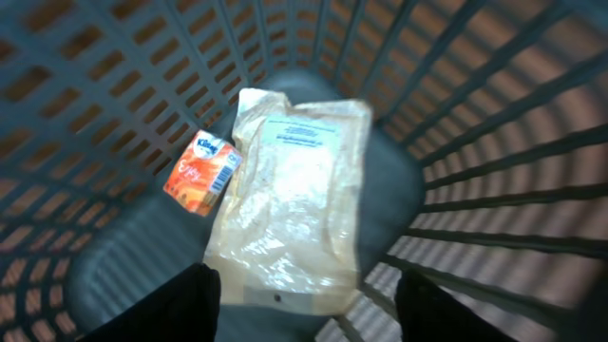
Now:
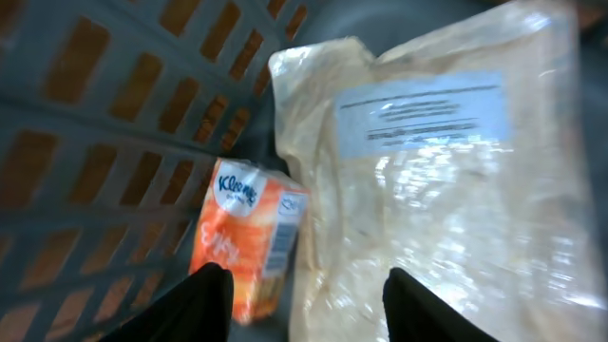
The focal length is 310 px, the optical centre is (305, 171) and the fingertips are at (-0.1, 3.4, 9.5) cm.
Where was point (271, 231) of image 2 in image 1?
[220, 168]
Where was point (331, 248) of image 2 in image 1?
[246, 186]
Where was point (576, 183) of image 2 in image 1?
[359, 181]
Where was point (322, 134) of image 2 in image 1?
[257, 131]
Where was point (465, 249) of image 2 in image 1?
[307, 198]
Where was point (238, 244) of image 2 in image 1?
[201, 171]
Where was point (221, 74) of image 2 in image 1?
[218, 90]
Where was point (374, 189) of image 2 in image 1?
[274, 161]
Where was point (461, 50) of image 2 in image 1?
[327, 113]
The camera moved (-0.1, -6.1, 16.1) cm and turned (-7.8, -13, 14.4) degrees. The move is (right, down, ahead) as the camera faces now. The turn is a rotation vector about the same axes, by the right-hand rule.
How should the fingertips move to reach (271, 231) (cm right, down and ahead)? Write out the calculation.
Match in image 1: (220, 168)
Lens distortion: small
With the camera's turn undone = (220, 168) rotated by (7.8, 13, -14.4) degrees = (288, 139)
Parallax in y = 139 - 231 = -92 px
Pixels from centre = 139 - 171 = -32 px
Depth = (focal length * move down - pixels from centre * move ahead) / parallax = (310 * (-6.1) - (-32) * 16.1) / (-92) = (-1891 - (-515.2)) / (-92) = -1375.8 / (-92) = 15.0 cm
Right of the camera = (x - centre x) * depth / focal length = (271 - 305) * 15.0 / 310 = -1.6 cm
Down from the camera = (y - centre y) * depth / focal length = (231 - 171) * 15.0 / 310 = 2.9 cm
Offset = (right, down, depth) - fingertips = (-1.6, 2.9, 15.0) - (-0.1, 3.4, 9.5) = (-1.5, -0.5, 5.5) cm
Between the fingers? no
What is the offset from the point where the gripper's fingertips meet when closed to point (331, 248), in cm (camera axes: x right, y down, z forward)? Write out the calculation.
Match in image 1: (246, 186)
Lens distortion: small
With the camera's turn undone = (246, 186) rotated by (7.8, 13, -14.4) degrees = (317, 149)
Parallax in y = 149 - 248 = -99 px
Pixels from centre = 149 - 171 = -22 px
Depth = (focal length * move down - pixels from centre * move ahead) / parallax = (310 * (-6.1) - (-22) * 16.1) / (-99) = (-1891 - (-354.2)) / (-99) = -1536.8 / (-99) = 15.5 cm
Right of the camera = (x - centre x) * depth / focal length = (331 - 305) * 15.5 / 310 = 1.3 cm
Down from the camera = (y - centre y) * depth / focal length = (248 - 171) * 15.5 / 310 = 3.9 cm
Offset = (right, down, depth) - fingertips = (1.3, 3.9, 15.5) - (-0.1, 3.4, 9.5) = (1.4, 0.5, 6.0) cm
Between the fingers? no
